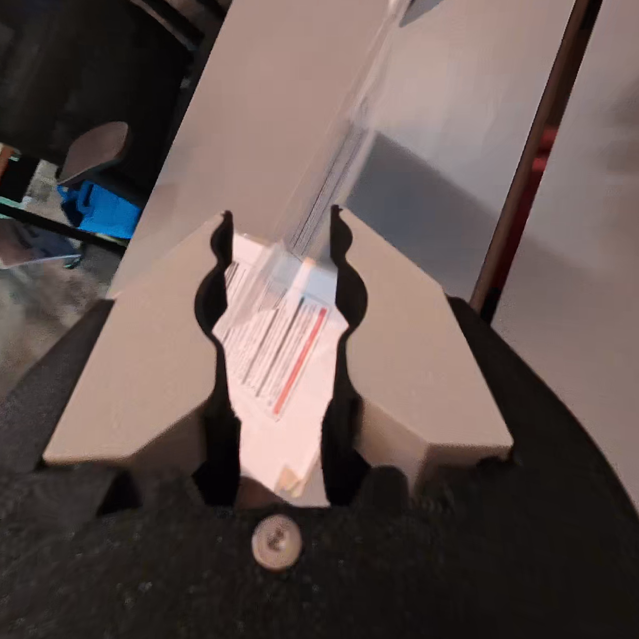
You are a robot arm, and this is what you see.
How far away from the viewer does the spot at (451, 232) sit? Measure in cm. 37.3 centimeters
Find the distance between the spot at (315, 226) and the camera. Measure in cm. 44.4 centimeters
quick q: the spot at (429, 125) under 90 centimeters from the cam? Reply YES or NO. YES
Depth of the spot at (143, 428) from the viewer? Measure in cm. 6.8 centimeters
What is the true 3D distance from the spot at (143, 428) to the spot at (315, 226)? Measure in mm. 396 millimeters
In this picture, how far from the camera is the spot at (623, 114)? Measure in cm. 31.1 centimeters
